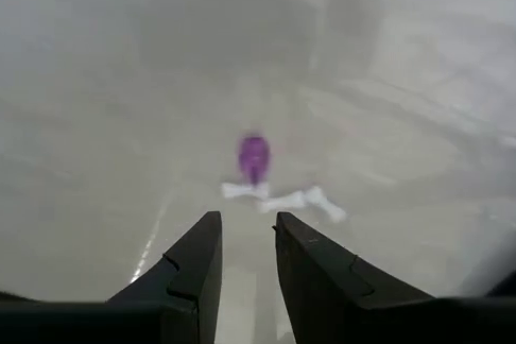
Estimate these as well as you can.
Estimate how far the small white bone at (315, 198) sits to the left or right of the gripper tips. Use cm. 4 centimeters right
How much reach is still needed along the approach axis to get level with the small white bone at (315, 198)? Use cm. ~6 centimeters
